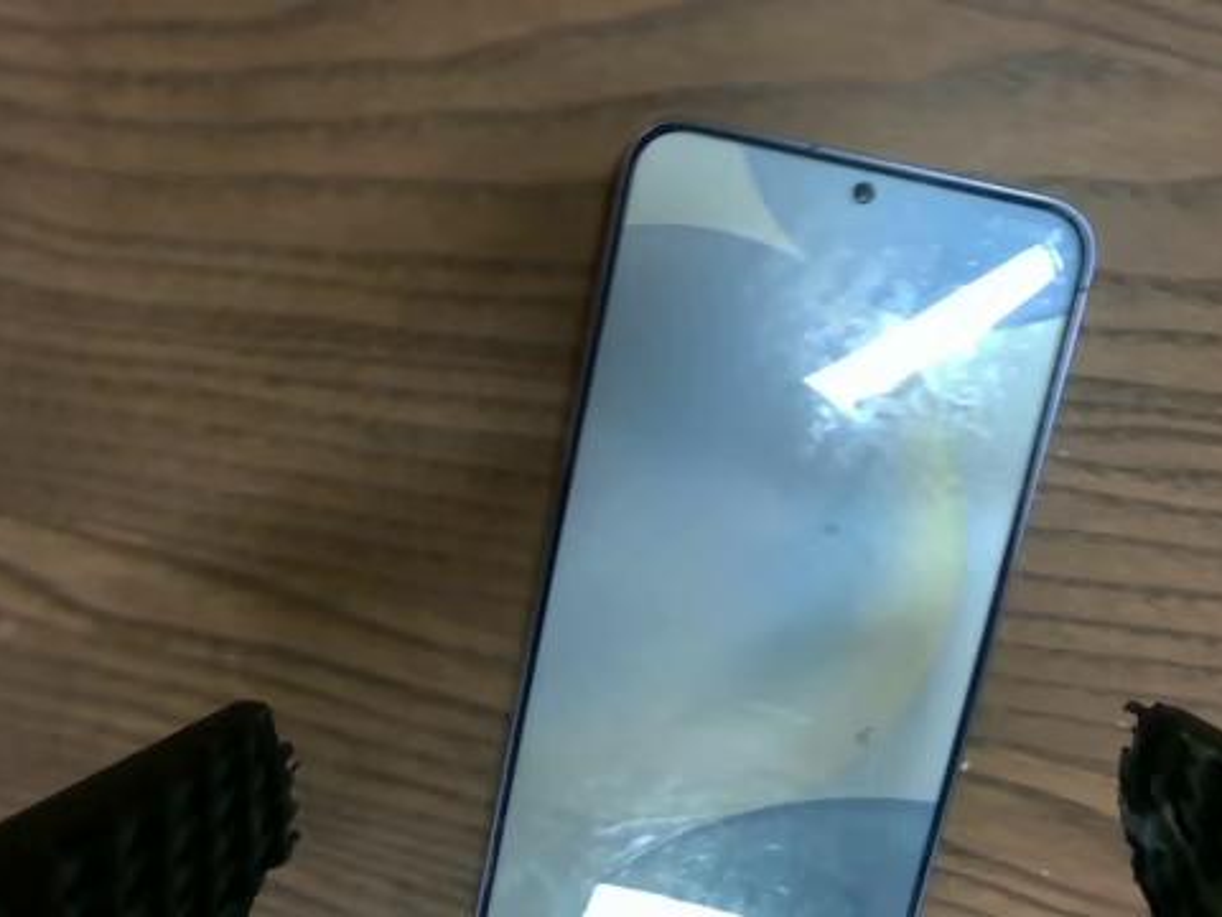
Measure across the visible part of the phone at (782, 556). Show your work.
Actual span ~ 7.6 cm
Edges: (559, 513), (999, 599)
Span in pixels = sqrt((999 - 559)**2 + (599 - 513)**2) = 448 px
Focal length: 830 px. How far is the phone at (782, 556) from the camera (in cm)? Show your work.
Depth = focal length * actual span / span in pixels = 830 * 7.6 / 448 = 14.1 cm
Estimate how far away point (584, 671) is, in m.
0.143
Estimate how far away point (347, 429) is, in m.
0.143
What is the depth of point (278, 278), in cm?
14.1
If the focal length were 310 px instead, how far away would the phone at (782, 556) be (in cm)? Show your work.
Depth = focal length * actual span / span in pixels = 310 * 7.6 / 448 = 5.3 cm
